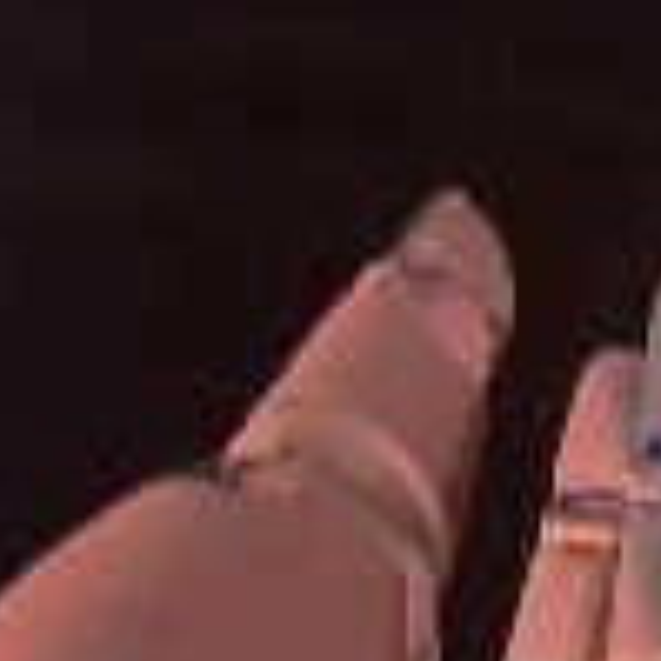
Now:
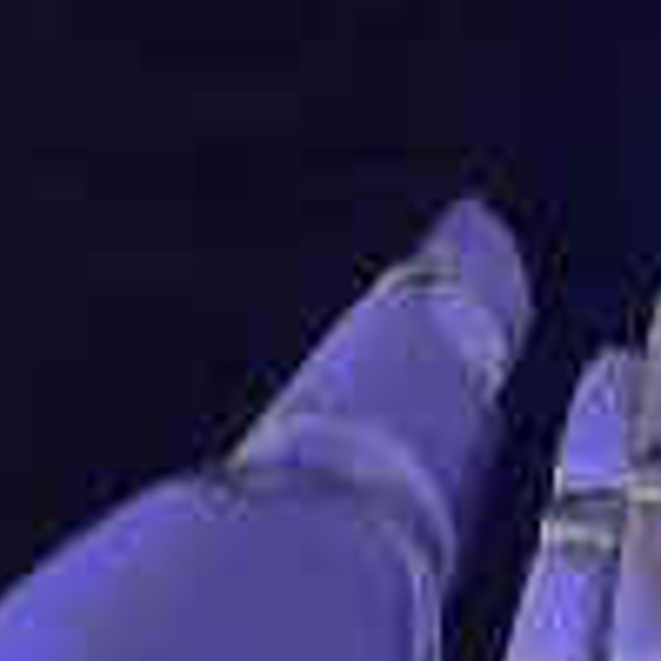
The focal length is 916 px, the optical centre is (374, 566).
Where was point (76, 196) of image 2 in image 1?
[105, 140]
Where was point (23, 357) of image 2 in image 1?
[52, 299]
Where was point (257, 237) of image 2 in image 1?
[284, 179]
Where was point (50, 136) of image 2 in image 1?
[77, 81]
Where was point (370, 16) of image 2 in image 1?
out of view
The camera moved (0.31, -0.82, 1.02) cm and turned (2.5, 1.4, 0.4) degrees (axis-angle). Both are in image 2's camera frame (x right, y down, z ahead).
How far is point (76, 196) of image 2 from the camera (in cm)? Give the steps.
In image 1: (105, 140)
Lens distortion: too large to triangulate
Estimated depth ≈ 104.4 cm
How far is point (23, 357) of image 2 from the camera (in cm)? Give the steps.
In image 1: (52, 299)
Lens distortion: too large to triangulate
Estimated depth ≈ 98.5 cm
